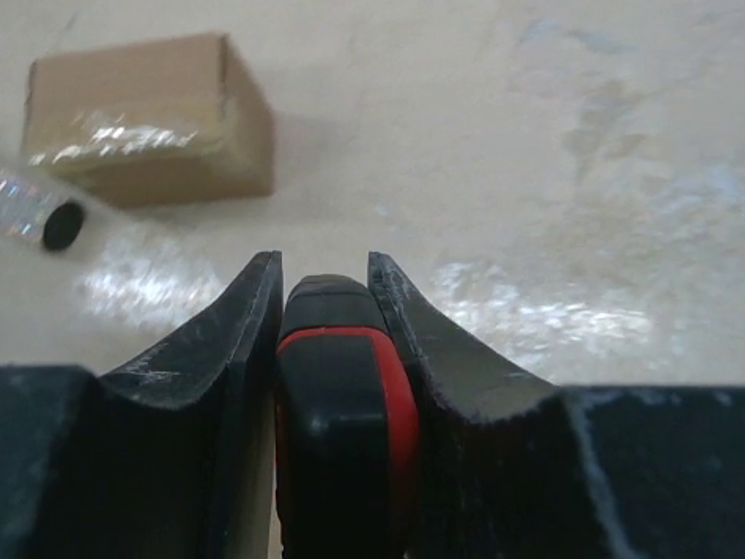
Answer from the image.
- Wider than 59 millimeters? I mean the box.
- yes
- Say which is nearer to the lens: the box or the red-and-black utility knife.
- the red-and-black utility knife
